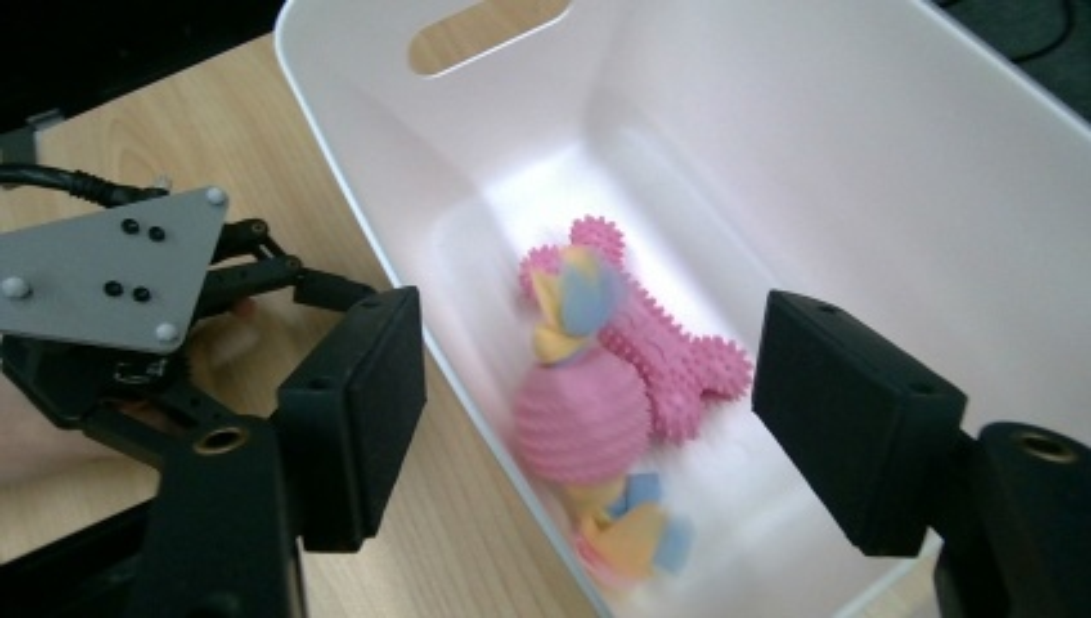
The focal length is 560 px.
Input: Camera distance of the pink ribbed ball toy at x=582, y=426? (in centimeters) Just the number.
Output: 22.2
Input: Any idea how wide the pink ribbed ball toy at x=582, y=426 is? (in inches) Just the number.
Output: 2.2
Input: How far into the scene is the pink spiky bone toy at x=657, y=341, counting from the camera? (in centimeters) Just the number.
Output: 24.9
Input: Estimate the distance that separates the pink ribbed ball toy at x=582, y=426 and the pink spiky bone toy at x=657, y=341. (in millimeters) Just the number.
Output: 55
